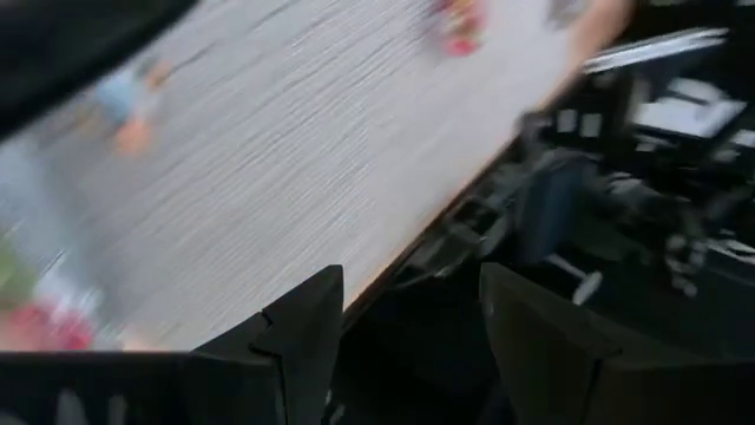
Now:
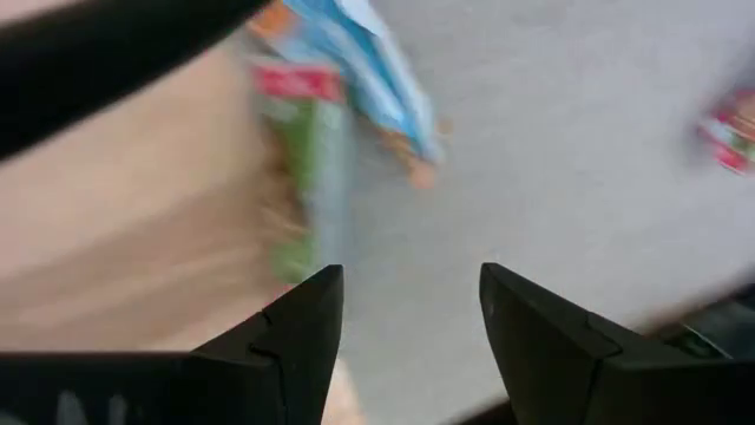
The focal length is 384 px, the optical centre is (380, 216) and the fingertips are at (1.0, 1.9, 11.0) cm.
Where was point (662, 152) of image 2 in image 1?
[404, 52]
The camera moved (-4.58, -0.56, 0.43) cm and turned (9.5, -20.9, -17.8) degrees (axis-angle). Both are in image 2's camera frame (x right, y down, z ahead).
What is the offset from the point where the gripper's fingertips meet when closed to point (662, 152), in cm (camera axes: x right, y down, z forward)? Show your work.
In image 1: (404, 52)
Lens distortion: small
Without the rotation = (404, 52) rotated by (-9.5, 20.9, 17.8) degrees = (592, 147)
Parallax in x = 592 - 662 = -70 px
Pixels from centre = 592 - 380 = 212 px
Depth = (focal length × move right - pixels from centre × move ahead) / parallax = (384 × (-4.58) - 212 × 0.43) / (-70) = (-1758.72 - 91.16) / (-70) = -1849.88 / (-70) = 26.4 cm
Right of the camera ≈ 19.7 cm
Down from the camera ≈ -4.5 cm
Offset = (right, down, depth) - fingertips = (19.7, -4.5, 26.4) - (1.0, 1.9, 11.0) = (18.7, -6.4, 15.4) cm
Would closing now pinch that exact spot? no
